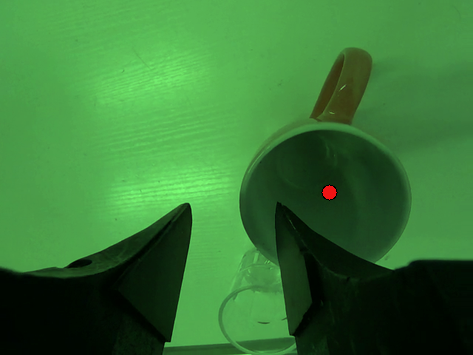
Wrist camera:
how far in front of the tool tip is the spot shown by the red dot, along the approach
49 mm
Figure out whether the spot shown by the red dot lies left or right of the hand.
right
